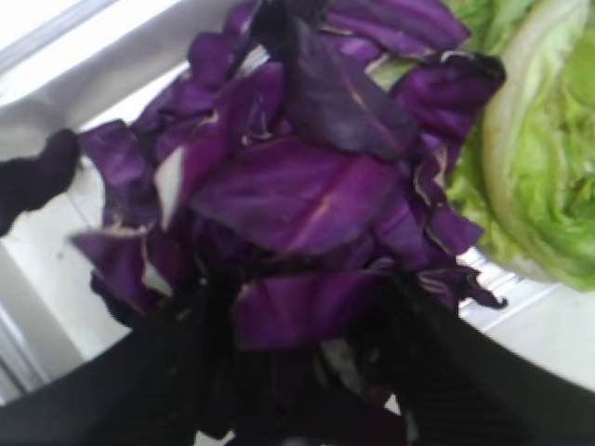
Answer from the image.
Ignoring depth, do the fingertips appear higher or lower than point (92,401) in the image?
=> higher
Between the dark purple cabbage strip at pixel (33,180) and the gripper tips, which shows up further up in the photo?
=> the dark purple cabbage strip at pixel (33,180)
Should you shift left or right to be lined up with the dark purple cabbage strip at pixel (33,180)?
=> left
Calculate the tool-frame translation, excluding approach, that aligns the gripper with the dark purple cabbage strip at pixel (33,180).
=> 0.067 m left, 0.033 m up
